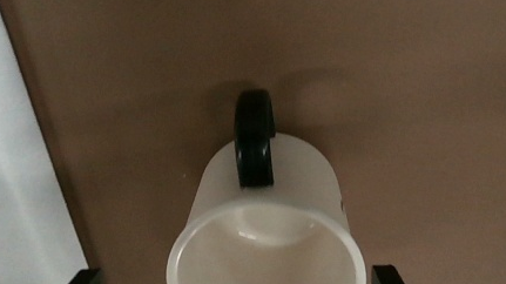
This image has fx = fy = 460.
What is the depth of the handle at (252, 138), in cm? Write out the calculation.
True size ≈ 1.6 cm
Edge pixels: (235, 138), (270, 138)
Size in the image = 270 − 235 = 35 px
Distance = focal length × true size / size in the image = 460 × 1.6 / 35 = 21.0 cm
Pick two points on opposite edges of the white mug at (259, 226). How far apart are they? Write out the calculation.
True size ≈ 8.8 cm
Edge pixels: (194, 199), (364, 270)
Size in the image = √((364 − 194)² + (270 − 199)²) = 184 px
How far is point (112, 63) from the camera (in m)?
0.267
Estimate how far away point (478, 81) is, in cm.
26.2
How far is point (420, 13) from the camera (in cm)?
24.9
